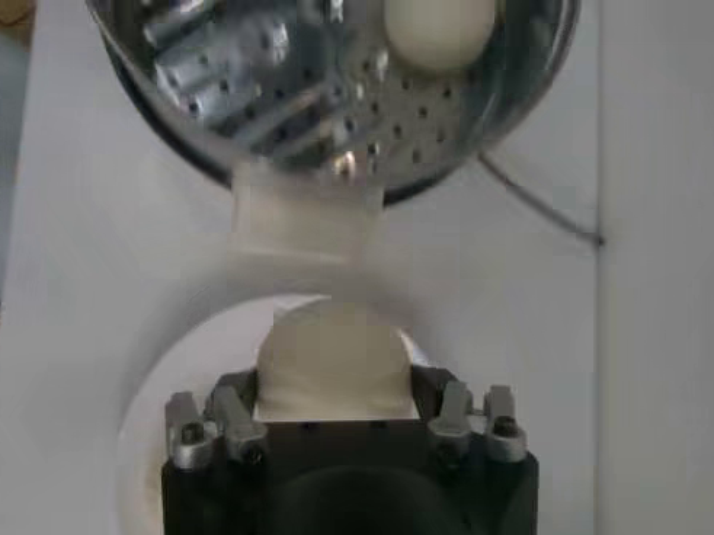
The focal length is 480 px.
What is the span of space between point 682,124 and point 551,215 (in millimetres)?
140

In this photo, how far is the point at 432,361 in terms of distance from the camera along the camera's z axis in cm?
48.8

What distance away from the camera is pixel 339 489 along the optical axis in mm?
132

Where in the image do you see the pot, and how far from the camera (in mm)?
(291, 87), 326 mm

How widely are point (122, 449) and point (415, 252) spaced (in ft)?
1.069

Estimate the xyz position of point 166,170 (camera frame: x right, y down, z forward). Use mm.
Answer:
(-181, -92, 443)

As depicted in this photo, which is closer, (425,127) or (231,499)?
(231,499)

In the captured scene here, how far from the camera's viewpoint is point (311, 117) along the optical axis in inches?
12.90

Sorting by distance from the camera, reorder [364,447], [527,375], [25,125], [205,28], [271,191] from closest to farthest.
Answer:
[364,447] < [271,191] < [205,28] < [25,125] < [527,375]

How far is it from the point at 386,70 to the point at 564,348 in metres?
0.351

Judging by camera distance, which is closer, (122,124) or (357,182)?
(357,182)

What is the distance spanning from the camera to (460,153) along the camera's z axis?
27.6cm

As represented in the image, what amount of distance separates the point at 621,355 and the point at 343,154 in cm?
36.8

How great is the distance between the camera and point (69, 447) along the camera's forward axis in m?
0.397

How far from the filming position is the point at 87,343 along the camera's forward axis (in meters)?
0.410

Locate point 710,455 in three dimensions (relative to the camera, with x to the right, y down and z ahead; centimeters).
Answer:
(29.5, 15.8, 41.7)

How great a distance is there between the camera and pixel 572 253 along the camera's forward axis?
0.535m

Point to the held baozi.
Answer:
(333,358)

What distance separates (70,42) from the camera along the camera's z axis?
0.432 metres
